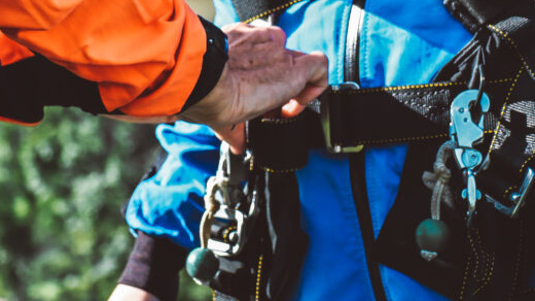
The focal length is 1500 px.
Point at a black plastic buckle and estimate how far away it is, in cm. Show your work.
Position in the image: (335, 119)
Opposite edges: (333, 86), (336, 153)
Size in the image = √((336 - 333)² + (153 - 86)²) = 67 px
Real size ≈ 5.8 cm
Distance from the camera = focal length × real size / size in the image = 1500 × 5.8 / 67 = 129.9 cm
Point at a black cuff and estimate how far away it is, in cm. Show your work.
Position in the image: (210, 62)
Opposite edges: (182, 111), (219, 28)
Size in the image = √((219 - 182)² + (111 - 28)²) = 91 px
Real size ≈ 7.7 cm
Distance from the camera = focal length × real size / size in the image = 1500 × 7.7 / 91 = 126.9 cm
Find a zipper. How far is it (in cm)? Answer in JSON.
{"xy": [362, 173], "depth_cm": 131.3}
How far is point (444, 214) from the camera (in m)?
1.25
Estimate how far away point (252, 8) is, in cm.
140.8
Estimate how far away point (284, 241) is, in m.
1.34
